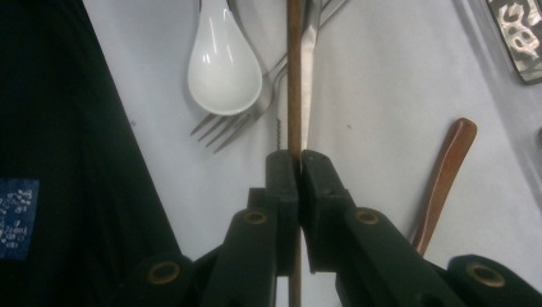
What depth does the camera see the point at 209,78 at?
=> From the viewpoint of this photo, the point at 209,78 is 15.9 centimeters away.
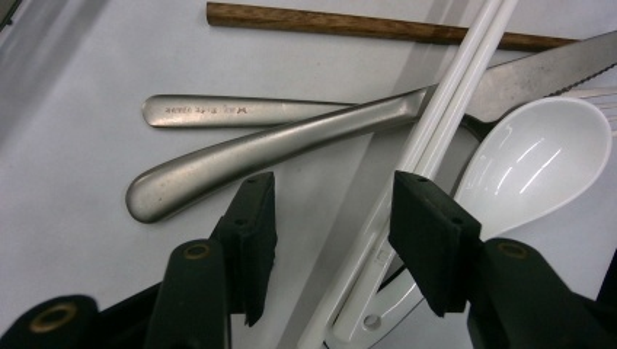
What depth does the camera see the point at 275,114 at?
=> From the viewpoint of this photo, the point at 275,114 is 12.3 centimeters away.
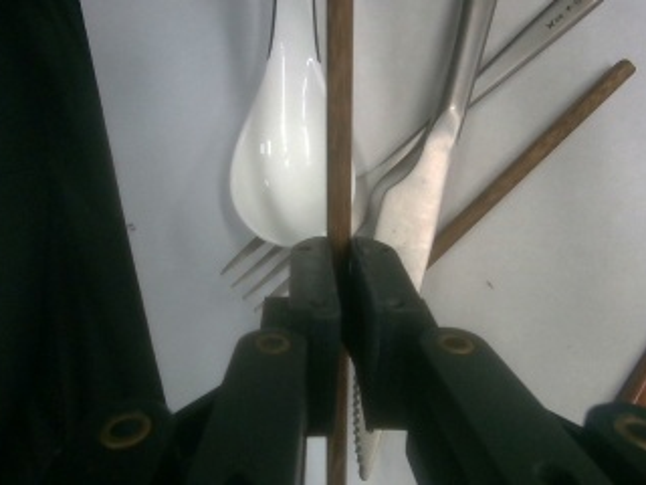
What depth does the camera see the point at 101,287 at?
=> From the viewpoint of this photo, the point at 101,287 is 16.7 centimeters away.
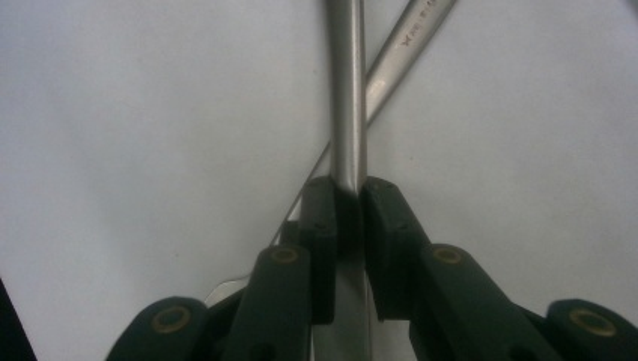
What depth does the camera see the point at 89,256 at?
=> From the viewpoint of this photo, the point at 89,256 is 12.2 centimeters away.
